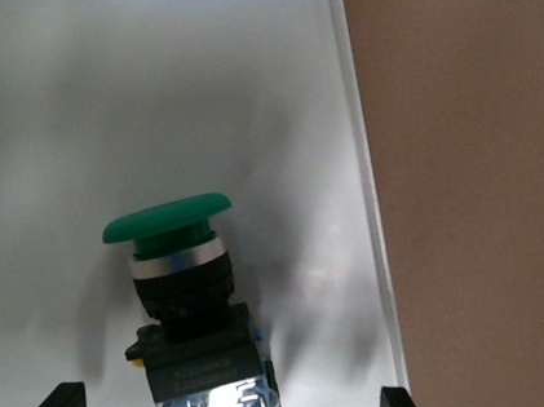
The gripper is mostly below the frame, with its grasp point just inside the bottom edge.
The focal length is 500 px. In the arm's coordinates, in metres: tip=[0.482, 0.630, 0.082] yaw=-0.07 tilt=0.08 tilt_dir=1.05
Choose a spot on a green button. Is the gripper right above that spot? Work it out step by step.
Green button: at (186, 318)
Spot straight below the gripper: (237, 398)
Gap right in the picture ≈ -0.015 m
Gap up in the picture ≈ 0.030 m
Picture right, in the arm's axes = (cos(yaw), sin(yaw)) = (cos(-0.07), sin(-0.07)) = (0.998, -0.070)
Picture up, in the arm's axes = (-sin(yaw), cos(yaw)) = (0.070, 0.998)
Move = gap right × picture right + gap up × picture up = -0.015 × (0.998, -0.070) + 0.030 × (0.070, 0.998) = (-0.013, 0.031) m
Target = tip + move = (0.482, 0.630) + (-0.013, 0.031) = (0.469, 0.661) m
Distance to move = √((-0.013)² + 0.031²) = 0.034 m
Lined up (within 0.02 m)? 0.034 ≥ 0.02, so no
